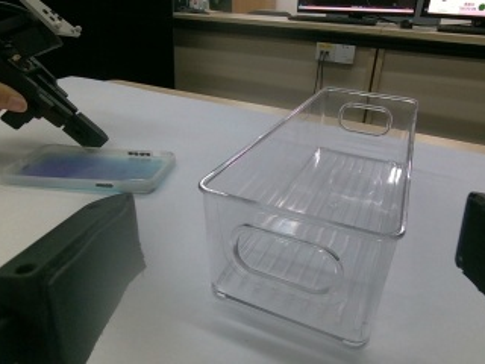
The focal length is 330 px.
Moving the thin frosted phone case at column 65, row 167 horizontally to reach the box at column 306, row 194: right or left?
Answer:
right
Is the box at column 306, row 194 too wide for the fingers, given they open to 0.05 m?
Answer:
Yes.
